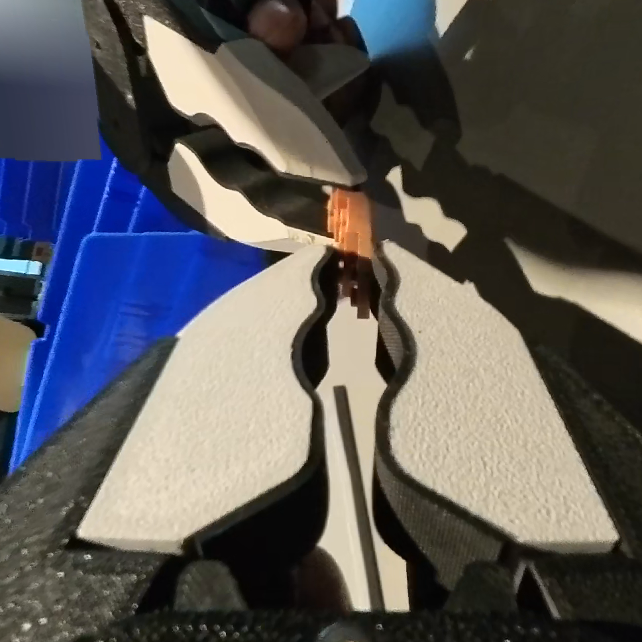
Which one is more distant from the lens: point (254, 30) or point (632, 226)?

point (254, 30)

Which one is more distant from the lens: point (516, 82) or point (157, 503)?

point (516, 82)

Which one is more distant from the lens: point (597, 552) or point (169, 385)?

point (169, 385)

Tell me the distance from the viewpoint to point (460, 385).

0.084m

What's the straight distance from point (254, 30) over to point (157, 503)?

0.153m

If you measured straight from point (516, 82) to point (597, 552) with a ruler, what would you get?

0.154m

